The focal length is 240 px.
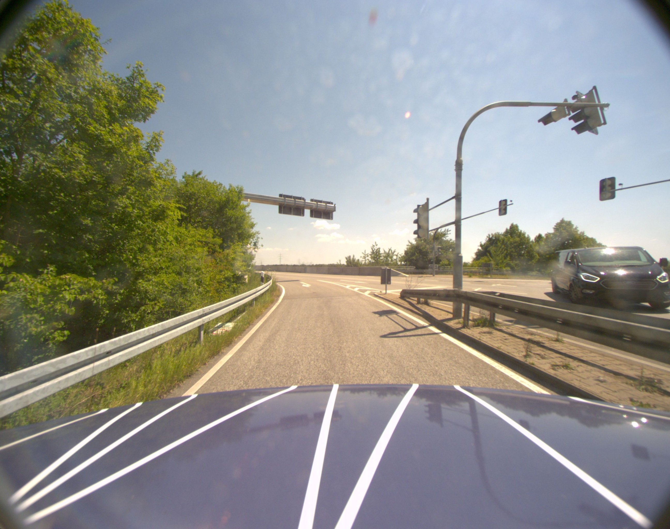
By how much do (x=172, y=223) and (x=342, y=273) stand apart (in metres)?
29.7

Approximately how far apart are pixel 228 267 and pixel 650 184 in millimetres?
22456

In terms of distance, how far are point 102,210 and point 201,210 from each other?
9.47 metres

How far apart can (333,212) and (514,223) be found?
31.3 m

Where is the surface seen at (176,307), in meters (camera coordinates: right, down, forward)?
(-3.83, 0.97, 5.63)

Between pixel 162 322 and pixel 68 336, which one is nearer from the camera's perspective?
pixel 68 336

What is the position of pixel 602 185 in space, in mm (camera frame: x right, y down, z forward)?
(16719, -5120, 14775)

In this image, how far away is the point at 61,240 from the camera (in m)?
3.25

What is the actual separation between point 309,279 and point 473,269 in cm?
2254

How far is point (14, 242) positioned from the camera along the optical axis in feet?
10.8

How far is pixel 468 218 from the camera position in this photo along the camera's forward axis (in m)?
23.1

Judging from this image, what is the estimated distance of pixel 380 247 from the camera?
36.3 m

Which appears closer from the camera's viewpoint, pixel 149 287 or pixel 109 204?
pixel 109 204

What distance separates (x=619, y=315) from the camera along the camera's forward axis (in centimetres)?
675

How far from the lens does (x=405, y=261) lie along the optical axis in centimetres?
3503

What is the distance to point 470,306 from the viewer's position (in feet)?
16.0

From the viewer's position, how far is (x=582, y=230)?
31126 millimetres

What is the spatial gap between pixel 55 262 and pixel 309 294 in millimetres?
10251

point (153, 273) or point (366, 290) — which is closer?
point (153, 273)

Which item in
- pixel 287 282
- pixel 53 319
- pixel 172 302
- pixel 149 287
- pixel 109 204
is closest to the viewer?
pixel 53 319

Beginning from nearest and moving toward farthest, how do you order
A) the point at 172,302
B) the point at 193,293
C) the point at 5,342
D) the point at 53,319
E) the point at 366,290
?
the point at 5,342 → the point at 53,319 → the point at 172,302 → the point at 193,293 → the point at 366,290

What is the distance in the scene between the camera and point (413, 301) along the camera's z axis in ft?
26.8

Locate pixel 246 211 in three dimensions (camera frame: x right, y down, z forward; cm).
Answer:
(-561, -348, 1466)
